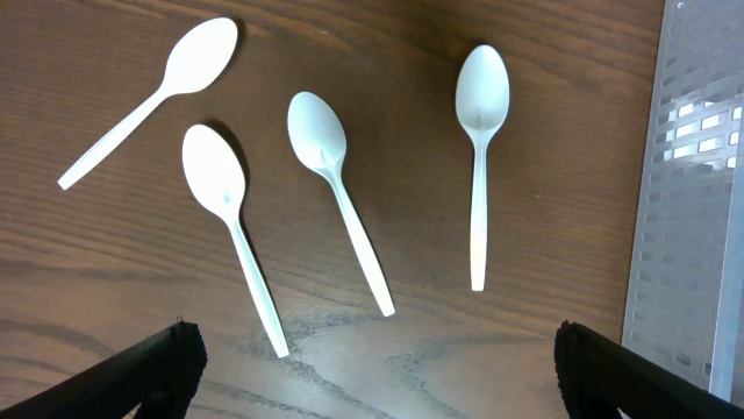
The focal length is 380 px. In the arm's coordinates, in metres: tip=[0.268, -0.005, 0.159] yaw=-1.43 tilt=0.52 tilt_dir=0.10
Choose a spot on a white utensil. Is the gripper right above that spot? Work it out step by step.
White utensil: at (205, 47)
Going straight down, the gripper lands at: (368, 273)
Error right in the picture ≈ -0.114 m
Error up in the picture ≈ 0.157 m
Picture right, in the arm's axes = (cos(yaw), sin(yaw)) = (cos(-1.43), sin(-1.43)) = (0.140, -0.990)
Picture up, in the arm's axes = (-sin(yaw), cos(yaw)) = (0.990, 0.140)
Move = error right × picture right + error up × picture up = -0.114 × (0.140, -0.990) + 0.157 × (0.990, 0.140) = (0.139, 0.135) m
New position = tip + move = (0.268, -0.005) + (0.139, 0.135) = (0.407, 0.130) m
Length of the move = √(0.139² + 0.135²) = 0.194 m
Lined up (within 0.02 m)? 0.194 ≥ 0.02, so no
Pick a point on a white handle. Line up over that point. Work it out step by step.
White handle: at (254, 278)
Going straight down, the gripper lands at: (368, 273)
Error right in the picture ≈ -0.079 m
Error up in the picture ≈ -0.004 m
Picture right, in the arm's axes = (cos(yaw), sin(yaw)) = (cos(-1.43), sin(-1.43)) = (0.140, -0.990)
Picture up, in the arm's axes = (-sin(yaw), cos(yaw)) = (0.990, 0.140)
Move = error right × picture right + error up × picture up = -0.079 × (0.140, -0.990) + (-0.004) × (0.990, 0.140) = (-0.015, 0.078) m
New position = tip + move = (0.268, -0.005) + (-0.015, 0.078) = (0.253, 0.073) m
Length of the move = √((-0.015)² + 0.078²) = 0.079 m
Already lined up (within 0.02 m)? 0.079 ≥ 0.02, so no
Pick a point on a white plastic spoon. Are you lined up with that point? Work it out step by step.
White plastic spoon: at (481, 100)
Going straight down, the gripper lands at: (368, 273)
Error right in the picture ≈ 0.078 m
Error up in the picture ≈ 0.120 m
Picture right, in the arm's axes = (cos(yaw), sin(yaw)) = (cos(-1.43), sin(-1.43)) = (0.140, -0.990)
Picture up, in the arm's axes = (-sin(yaw), cos(yaw)) = (0.990, 0.140)
Move = error right × picture right + error up × picture up = 0.078 × (0.140, -0.990) + 0.120 × (0.990, 0.140) = (0.130, -0.060) m
New position = tip + move = (0.268, -0.005) + (0.130, -0.060) = (0.398, -0.065) m
Length of the move = √(0.130² + (-0.060)²) = 0.143 m
Lined up (within 0.02 m)? 0.143 ≥ 0.02, so no
